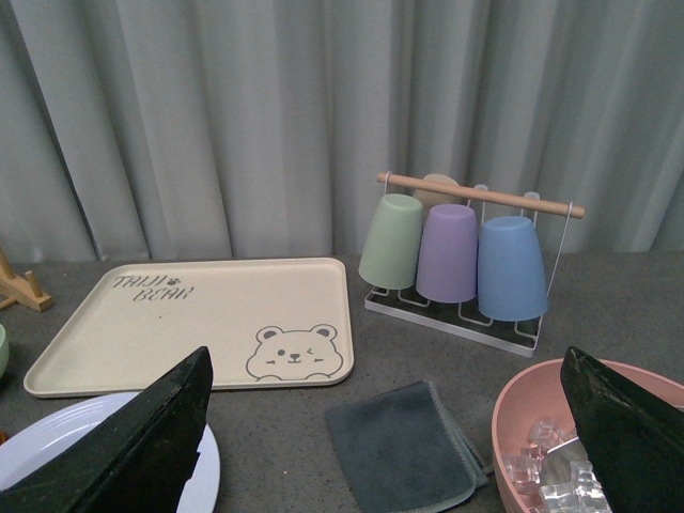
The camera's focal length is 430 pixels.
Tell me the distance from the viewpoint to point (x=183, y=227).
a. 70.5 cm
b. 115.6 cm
a

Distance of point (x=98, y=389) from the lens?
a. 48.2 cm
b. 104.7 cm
a

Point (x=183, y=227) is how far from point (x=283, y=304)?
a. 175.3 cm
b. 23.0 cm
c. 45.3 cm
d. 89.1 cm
b

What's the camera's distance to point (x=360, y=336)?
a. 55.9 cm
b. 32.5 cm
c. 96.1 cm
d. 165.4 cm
a

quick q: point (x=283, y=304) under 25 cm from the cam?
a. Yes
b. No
b

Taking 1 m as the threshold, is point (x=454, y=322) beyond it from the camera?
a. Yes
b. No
b

